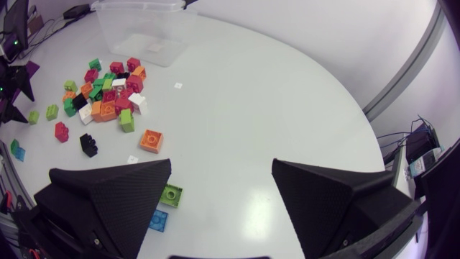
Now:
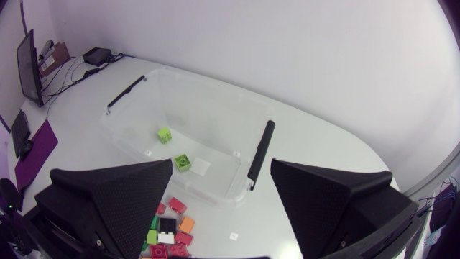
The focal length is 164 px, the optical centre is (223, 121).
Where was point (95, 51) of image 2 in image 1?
[75, 8]
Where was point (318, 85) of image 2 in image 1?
[256, 6]
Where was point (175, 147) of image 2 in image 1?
[138, 41]
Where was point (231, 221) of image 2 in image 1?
[177, 76]
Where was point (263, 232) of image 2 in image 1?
[205, 85]
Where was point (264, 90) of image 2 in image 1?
[213, 15]
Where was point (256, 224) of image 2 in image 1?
[199, 79]
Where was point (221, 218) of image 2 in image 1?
[168, 74]
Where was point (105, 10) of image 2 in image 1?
out of view
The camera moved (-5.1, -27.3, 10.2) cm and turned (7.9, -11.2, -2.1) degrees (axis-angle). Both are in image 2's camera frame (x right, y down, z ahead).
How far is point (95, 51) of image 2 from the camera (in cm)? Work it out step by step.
Same point in image 1: (75, 8)
Lens distortion: too large to triangulate
Depth ≈ 72.6 cm
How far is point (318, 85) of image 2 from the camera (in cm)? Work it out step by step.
Same point in image 1: (256, 6)
Lens distortion: too large to triangulate
Depth ≈ 46.7 cm
